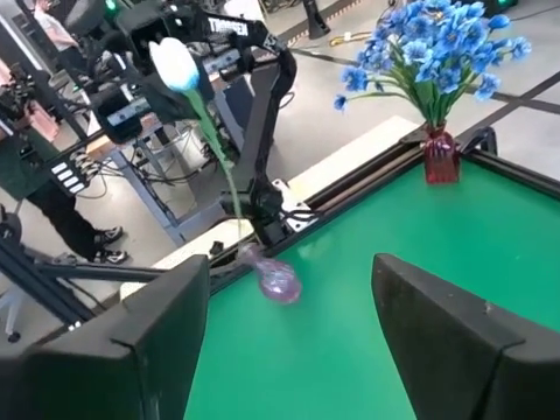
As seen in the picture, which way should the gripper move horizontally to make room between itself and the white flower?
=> right
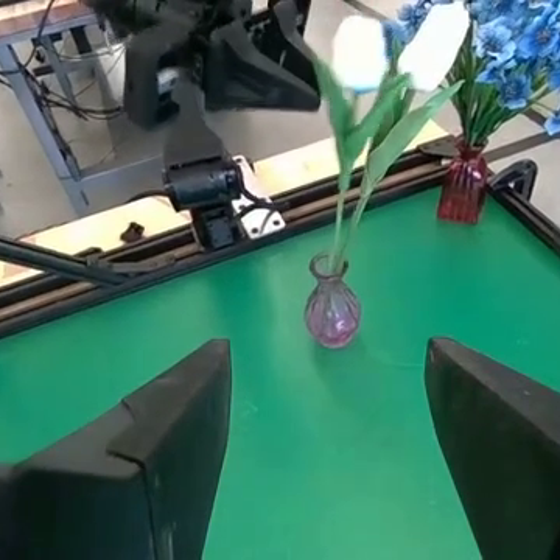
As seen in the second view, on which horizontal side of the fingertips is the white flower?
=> right
